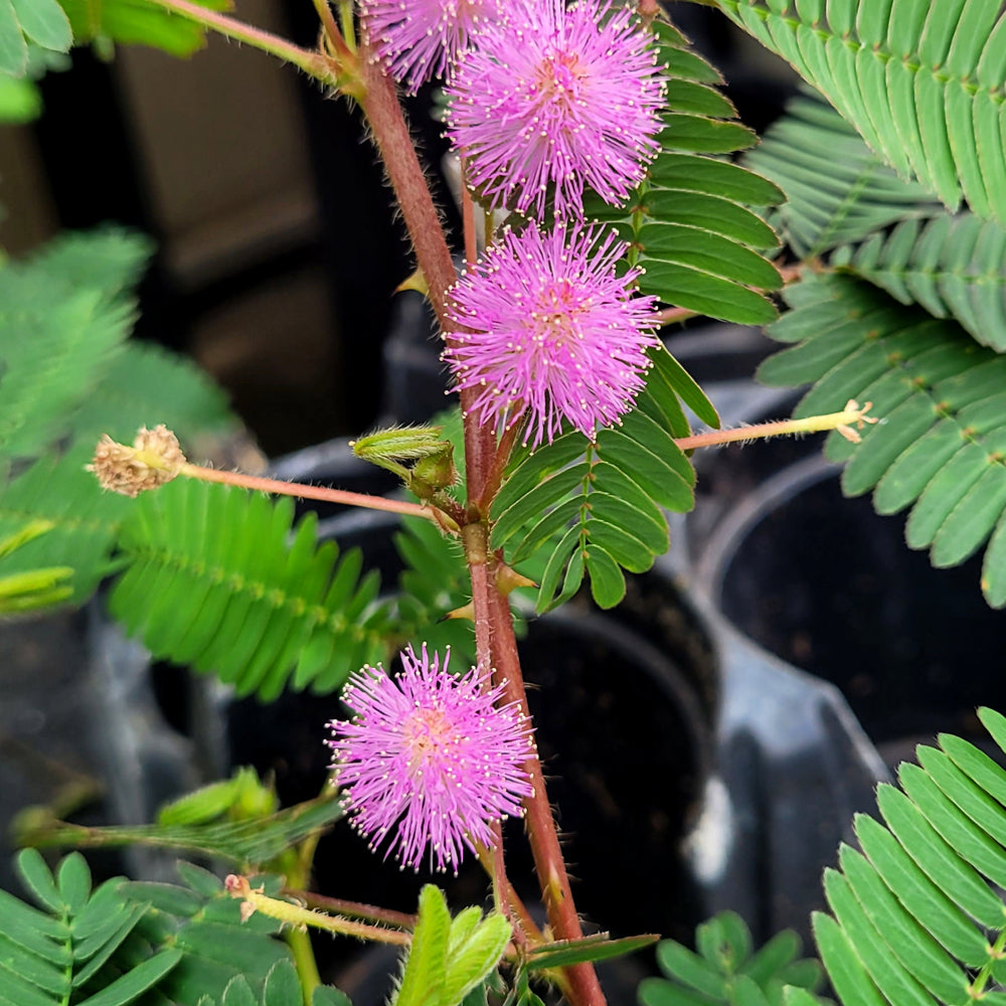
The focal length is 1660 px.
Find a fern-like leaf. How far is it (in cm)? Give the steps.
Pixel: (701, 200)
Endpoints: (677, 31), (716, 315)
Size in pixels = √((716 − 677)² + (315 − 31)²) = 287 px
Physical size ≈ 3.0 cm
Depth = focal length × physical size / size in pixels = 1660 × 3.0 / 287 = 17.4 cm
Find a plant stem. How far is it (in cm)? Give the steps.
Pixel: (309, 492)
Endpoints: (180, 470), (436, 516)
Size in pixels = √((436 − 180)² + (516 − 470)²) = 260 px
Physical size ≈ 2.6 cm
Depth = focal length × physical size / size in pixels = 1660 × 2.6 / 260 = 16.6 cm
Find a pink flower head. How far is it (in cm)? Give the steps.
Pixel: (429, 759)
Endpoints: (378, 666), (473, 849)
Size in pixels = √((473 − 378)² + (849 − 666)²) = 206 px
Physical size ≈ 2.0 cm
Depth = focal length × physical size / size in pixels = 1660 × 2.0 / 206 = 16.1 cm
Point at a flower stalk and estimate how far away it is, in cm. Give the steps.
Pixel: (787, 429)
Endpoints: (676, 443), (873, 416)
Size in pixels = √((873 − 676)² + (443 − 416)²) = 199 px
Physical size ≈ 2.0 cm
Depth = focal length × physical size / size in pixels = 1660 × 2.0 / 199 = 16.7 cm
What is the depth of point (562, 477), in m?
0.18
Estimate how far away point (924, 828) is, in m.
0.17
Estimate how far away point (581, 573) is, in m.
0.18
